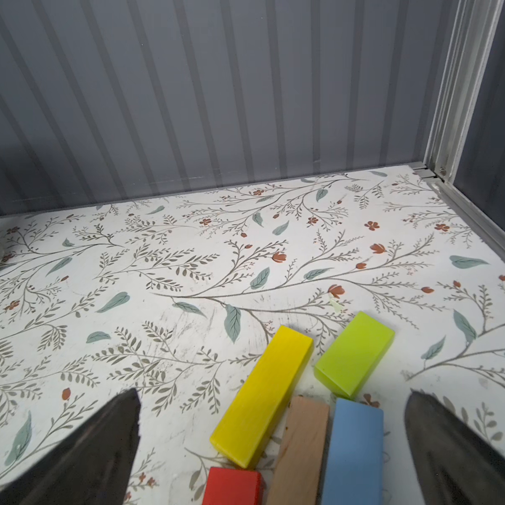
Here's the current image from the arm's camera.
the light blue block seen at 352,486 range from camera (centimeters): 14.6
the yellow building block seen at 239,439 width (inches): 1.2
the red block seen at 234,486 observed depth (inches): 6.0
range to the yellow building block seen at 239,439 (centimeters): 17.0
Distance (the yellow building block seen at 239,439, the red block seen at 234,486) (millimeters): 22
